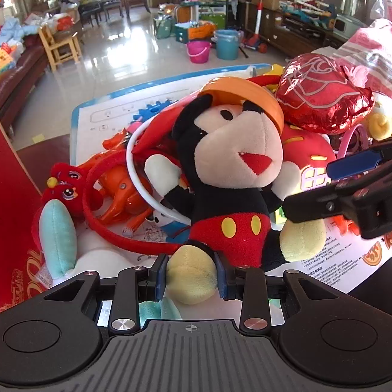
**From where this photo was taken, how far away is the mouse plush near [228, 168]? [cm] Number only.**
16.1

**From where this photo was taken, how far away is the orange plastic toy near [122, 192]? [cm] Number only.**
24.8

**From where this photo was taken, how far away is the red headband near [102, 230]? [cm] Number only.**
20.8

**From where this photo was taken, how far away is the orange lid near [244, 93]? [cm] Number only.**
17.3

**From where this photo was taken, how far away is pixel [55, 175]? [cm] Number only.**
22.1

